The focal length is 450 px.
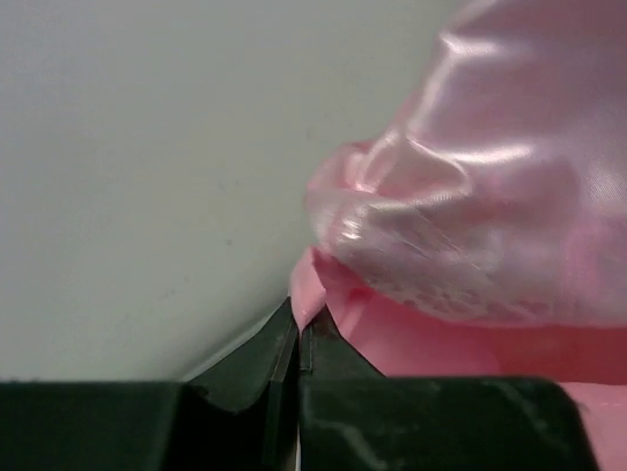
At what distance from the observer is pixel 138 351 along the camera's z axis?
0.62 m

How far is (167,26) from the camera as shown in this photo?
42.0 centimetres

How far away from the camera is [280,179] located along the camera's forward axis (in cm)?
58.6

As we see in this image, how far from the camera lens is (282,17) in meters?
0.47

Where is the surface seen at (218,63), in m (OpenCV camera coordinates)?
(-0.096, -0.172, 0.462)

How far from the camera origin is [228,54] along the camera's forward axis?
1.515 feet

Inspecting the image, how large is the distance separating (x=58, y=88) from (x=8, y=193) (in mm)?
115

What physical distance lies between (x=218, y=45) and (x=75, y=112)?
0.15 metres

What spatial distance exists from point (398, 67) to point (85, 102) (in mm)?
360

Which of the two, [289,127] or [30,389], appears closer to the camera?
[30,389]

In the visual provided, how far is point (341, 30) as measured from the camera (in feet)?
1.66

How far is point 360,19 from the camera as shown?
509 millimetres

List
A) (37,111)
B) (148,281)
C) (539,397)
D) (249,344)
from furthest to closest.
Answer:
(148,281) → (37,111) → (249,344) → (539,397)

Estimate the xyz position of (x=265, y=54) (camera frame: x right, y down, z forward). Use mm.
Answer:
(-50, -188, 480)

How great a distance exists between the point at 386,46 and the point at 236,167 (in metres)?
0.23

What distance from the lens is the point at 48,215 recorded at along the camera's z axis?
0.47 metres

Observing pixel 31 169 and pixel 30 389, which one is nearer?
pixel 30 389

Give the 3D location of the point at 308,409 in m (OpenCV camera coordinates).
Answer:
(0.000, 0.013, 0.033)

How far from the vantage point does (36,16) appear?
372mm

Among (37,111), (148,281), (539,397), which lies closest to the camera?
(539,397)

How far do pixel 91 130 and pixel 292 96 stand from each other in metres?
0.21

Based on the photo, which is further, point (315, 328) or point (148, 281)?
point (148, 281)

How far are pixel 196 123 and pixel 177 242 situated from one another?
0.15 m
